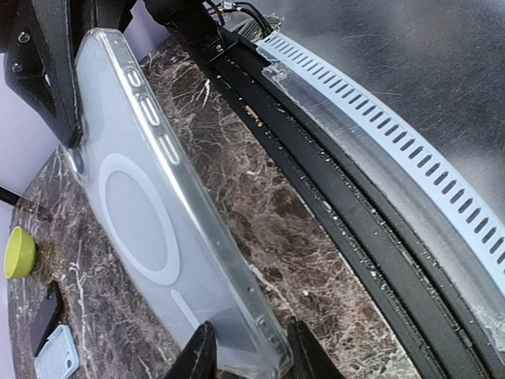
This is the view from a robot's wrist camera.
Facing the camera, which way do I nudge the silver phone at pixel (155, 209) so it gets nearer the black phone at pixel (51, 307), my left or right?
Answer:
right
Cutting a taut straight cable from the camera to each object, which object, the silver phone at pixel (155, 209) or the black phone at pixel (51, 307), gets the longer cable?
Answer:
the black phone
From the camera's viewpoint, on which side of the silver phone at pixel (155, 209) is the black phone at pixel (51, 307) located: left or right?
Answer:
left
